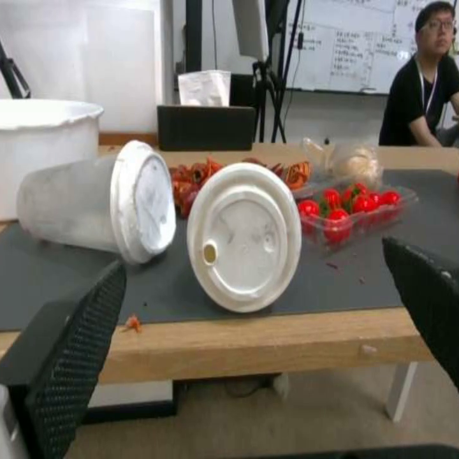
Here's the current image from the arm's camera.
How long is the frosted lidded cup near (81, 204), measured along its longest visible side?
The estimate for the length of the frosted lidded cup near (81, 204) is 156 millimetres.

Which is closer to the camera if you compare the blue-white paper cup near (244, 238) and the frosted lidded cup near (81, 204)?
Weighing the blue-white paper cup near (244, 238) against the frosted lidded cup near (81, 204) for camera distance, the nearer is the blue-white paper cup.

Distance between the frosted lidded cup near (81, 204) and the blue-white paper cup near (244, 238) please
The distance of the frosted lidded cup near (81, 204) from the blue-white paper cup near (244, 238) is about 156 millimetres.

